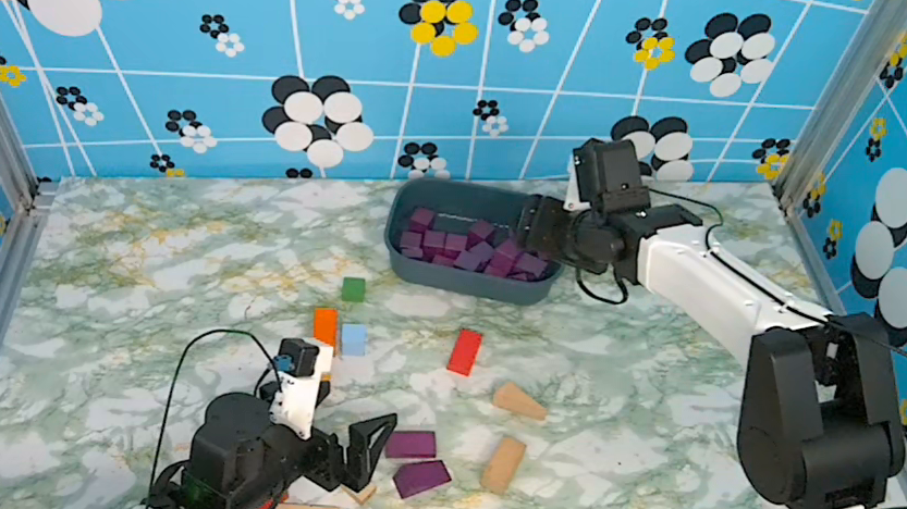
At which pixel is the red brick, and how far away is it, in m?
(466, 343), 1.058 m
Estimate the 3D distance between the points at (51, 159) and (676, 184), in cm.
96.6
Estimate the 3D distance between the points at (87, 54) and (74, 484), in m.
0.564
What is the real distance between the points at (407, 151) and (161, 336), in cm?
46.2
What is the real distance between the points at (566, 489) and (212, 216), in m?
0.623
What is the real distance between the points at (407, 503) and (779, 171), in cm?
79.6
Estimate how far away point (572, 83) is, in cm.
112.6
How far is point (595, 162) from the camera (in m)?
0.818
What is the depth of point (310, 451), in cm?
78.0
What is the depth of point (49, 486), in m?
0.934
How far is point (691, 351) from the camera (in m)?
1.043
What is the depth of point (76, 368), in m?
1.034
